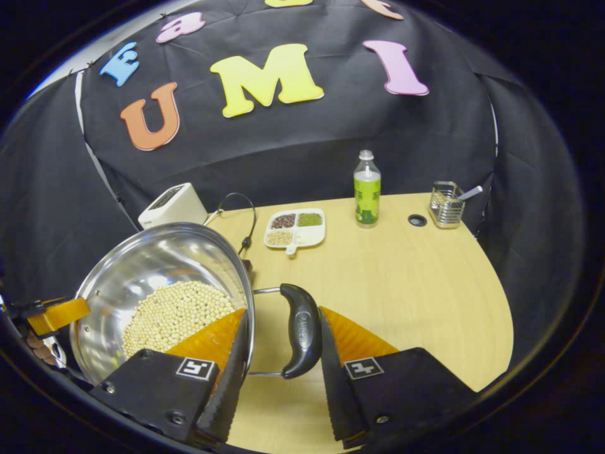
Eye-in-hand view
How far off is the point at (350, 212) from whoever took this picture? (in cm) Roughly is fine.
Approximately 59 cm.
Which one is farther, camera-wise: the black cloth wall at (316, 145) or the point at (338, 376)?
My answer is the black cloth wall at (316, 145).
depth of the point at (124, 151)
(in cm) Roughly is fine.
About 57 cm.
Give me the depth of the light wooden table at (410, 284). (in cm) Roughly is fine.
Its depth is about 35 cm.
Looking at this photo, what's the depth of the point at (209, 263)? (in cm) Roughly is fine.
The point at (209, 263) sits about 21 cm away.
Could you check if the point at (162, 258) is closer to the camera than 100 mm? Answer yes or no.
No.
